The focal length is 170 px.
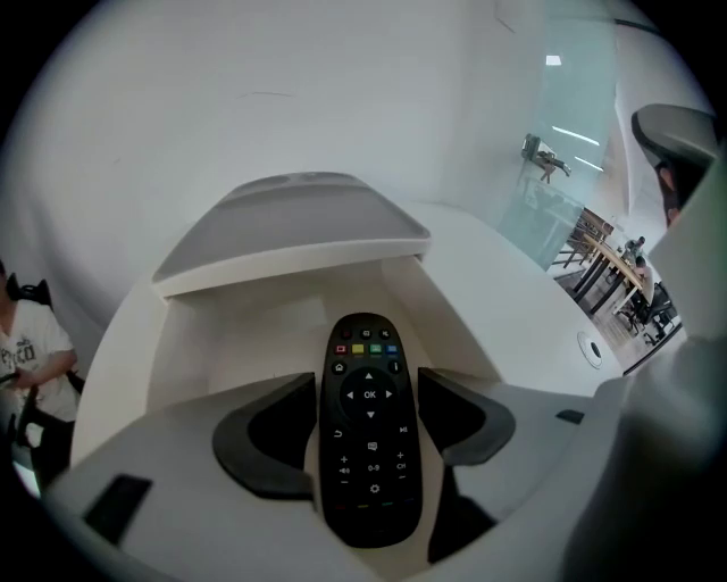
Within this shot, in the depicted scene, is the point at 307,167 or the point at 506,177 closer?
the point at 307,167

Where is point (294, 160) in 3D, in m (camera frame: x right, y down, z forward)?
(-0.157, -0.291, 0.315)

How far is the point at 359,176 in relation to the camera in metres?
0.38

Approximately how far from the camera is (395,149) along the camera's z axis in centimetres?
34.5

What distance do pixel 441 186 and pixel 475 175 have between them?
0.13 metres

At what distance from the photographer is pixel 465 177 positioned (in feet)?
1.39

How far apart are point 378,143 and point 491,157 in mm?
368

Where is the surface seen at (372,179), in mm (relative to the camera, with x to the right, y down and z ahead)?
(18, -280, 387)

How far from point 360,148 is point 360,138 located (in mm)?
24

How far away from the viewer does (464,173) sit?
41.2cm

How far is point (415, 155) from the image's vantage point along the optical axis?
14.25 inches

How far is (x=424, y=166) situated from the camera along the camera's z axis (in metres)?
0.39

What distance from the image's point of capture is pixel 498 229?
575 mm

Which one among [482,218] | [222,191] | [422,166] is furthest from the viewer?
[482,218]

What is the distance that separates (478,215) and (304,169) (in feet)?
1.91

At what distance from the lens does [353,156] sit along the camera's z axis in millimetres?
340

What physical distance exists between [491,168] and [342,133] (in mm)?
467

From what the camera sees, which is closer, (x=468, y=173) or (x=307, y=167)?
(x=307, y=167)

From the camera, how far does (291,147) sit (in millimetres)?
293

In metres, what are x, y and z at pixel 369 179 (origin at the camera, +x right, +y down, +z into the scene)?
(0.012, -0.280, 0.387)

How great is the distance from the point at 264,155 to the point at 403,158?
330mm

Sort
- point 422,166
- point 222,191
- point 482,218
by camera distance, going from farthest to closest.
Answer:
point 482,218
point 422,166
point 222,191

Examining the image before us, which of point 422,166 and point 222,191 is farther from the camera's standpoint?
point 422,166
